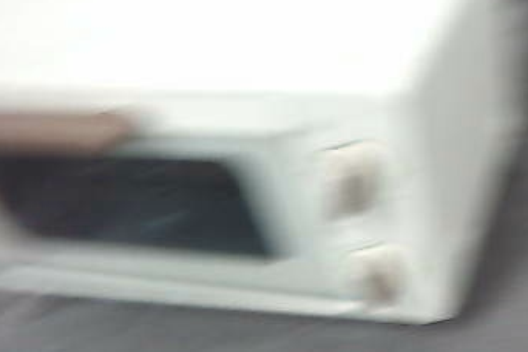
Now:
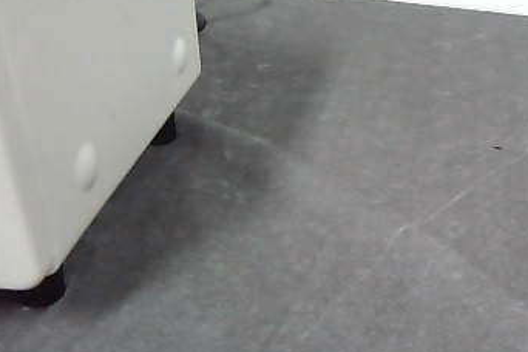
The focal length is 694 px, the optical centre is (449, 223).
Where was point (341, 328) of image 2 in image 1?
out of view
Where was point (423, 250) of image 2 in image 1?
out of view
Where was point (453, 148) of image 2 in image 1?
out of view
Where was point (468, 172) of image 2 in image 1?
out of view
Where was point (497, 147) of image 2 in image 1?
out of view
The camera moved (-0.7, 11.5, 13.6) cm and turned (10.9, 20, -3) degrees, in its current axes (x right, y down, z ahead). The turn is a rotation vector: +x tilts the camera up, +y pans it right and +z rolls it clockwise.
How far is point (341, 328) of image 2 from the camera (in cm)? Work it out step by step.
Match in image 1: out of view, so can't triangulate
Depth by eye ≈ 29.5 cm
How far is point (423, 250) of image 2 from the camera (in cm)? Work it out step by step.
Match in image 1: out of view, so can't triangulate
Depth by eye ≈ 34.7 cm
